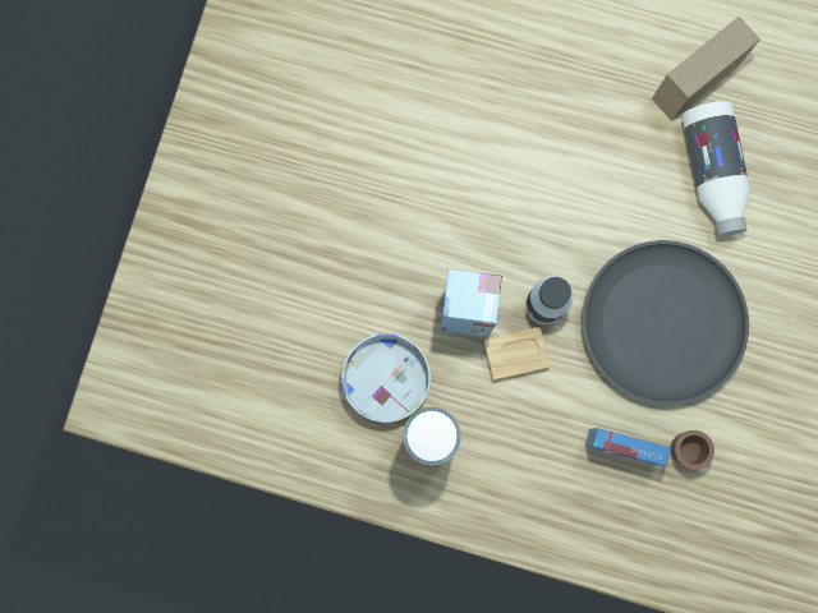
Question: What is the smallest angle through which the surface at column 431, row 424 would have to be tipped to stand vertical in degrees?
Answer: 90

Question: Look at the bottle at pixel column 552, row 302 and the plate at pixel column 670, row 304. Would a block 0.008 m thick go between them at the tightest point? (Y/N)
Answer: Y

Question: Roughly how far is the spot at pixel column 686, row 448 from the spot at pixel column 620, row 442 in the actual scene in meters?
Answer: 0.090

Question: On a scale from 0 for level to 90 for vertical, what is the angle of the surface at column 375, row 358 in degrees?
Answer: 0

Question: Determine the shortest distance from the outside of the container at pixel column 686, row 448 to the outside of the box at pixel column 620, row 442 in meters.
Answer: 0.009

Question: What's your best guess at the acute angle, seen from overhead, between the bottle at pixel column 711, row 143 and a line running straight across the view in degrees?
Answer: 81

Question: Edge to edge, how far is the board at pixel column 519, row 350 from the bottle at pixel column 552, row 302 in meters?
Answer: 0.005

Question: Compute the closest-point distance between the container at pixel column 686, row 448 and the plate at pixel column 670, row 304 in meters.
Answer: 0.028

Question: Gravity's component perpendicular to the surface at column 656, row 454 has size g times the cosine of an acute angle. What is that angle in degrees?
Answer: 0

